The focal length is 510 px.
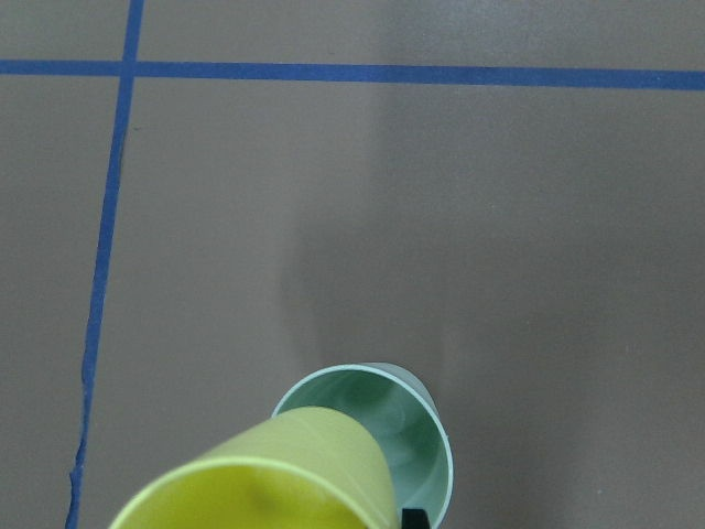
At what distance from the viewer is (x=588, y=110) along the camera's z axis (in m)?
0.270

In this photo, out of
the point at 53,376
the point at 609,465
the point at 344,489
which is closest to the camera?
the point at 344,489

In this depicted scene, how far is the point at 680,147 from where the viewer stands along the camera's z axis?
0.261 m

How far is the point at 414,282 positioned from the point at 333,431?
0.472 ft

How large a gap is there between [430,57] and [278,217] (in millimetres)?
125

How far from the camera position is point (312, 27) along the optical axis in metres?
0.300

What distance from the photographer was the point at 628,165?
26.5 cm

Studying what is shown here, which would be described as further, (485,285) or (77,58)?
(77,58)

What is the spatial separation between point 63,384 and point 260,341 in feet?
0.439

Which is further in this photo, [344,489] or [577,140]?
[577,140]

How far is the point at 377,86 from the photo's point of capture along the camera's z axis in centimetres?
29.1

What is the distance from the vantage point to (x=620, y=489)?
0.260 m

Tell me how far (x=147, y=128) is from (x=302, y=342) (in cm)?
16.5

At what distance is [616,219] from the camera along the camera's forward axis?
0.871 ft

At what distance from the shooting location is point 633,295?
0.262m

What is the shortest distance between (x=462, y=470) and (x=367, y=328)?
0.091m

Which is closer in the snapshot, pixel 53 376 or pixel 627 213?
pixel 627 213

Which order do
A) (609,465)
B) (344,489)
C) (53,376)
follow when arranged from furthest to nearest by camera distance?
1. (53,376)
2. (609,465)
3. (344,489)

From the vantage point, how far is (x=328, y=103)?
29.6cm

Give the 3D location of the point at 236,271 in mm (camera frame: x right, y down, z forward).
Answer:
(-69, 5, 302)

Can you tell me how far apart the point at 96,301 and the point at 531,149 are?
0.899 feet

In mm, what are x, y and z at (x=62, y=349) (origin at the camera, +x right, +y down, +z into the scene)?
(-184, 55, 321)

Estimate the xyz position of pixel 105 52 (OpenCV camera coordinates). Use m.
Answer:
(-0.158, -0.135, 0.324)
